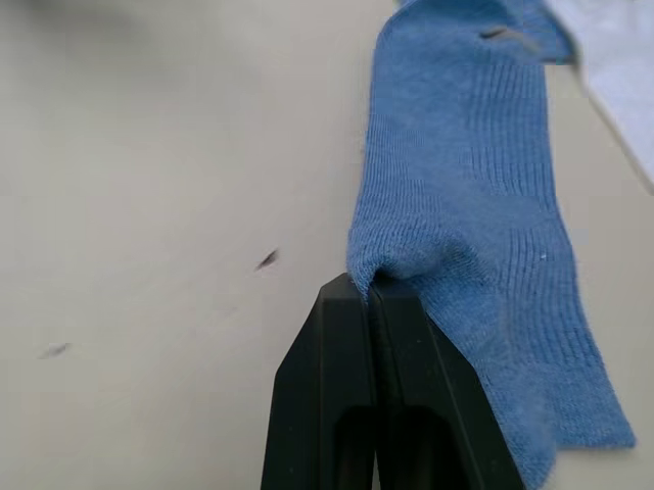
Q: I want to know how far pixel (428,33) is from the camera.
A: 165 mm
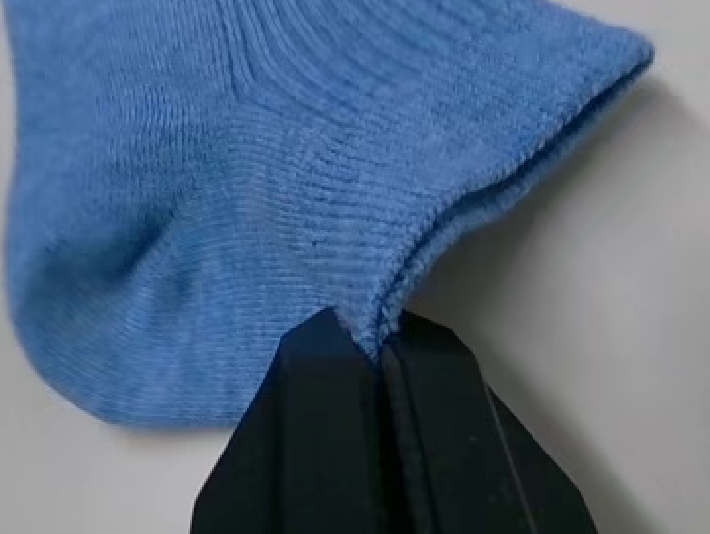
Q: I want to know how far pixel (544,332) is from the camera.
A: 99 mm
